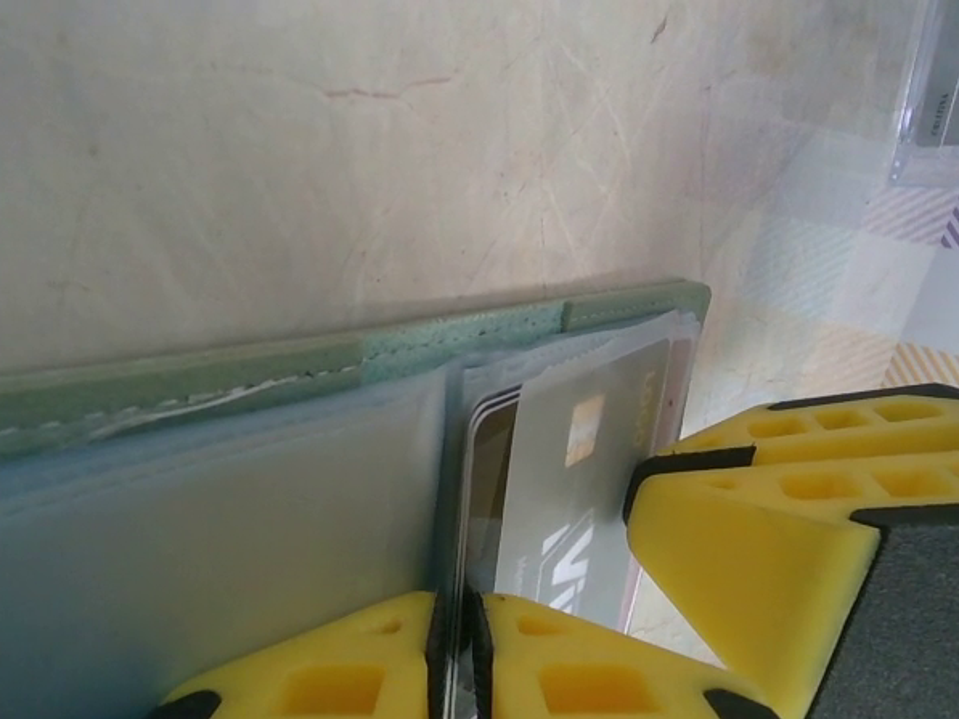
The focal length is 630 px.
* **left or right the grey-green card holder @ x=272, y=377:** Left
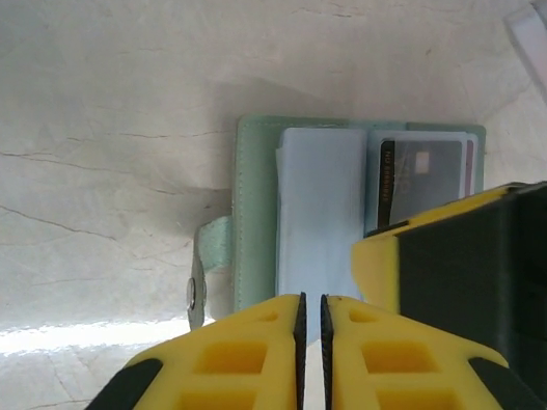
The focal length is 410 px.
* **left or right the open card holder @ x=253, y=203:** Left
